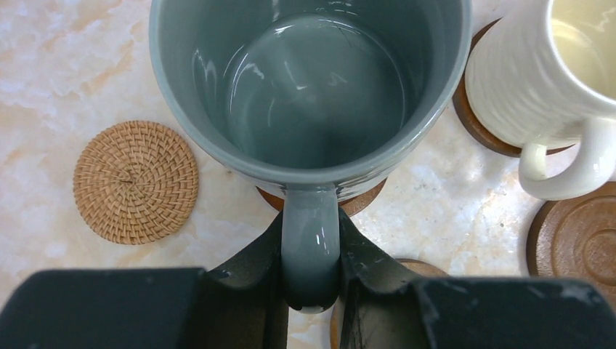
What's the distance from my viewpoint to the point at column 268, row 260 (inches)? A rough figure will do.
3 inches.
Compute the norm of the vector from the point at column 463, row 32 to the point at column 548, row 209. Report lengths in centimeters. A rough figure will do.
20 centimeters.
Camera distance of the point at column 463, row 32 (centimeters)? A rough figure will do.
9 centimeters.
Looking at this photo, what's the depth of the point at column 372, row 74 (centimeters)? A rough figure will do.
17 centimeters.
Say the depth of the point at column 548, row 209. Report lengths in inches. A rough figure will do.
9 inches.
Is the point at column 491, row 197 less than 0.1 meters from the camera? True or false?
False.
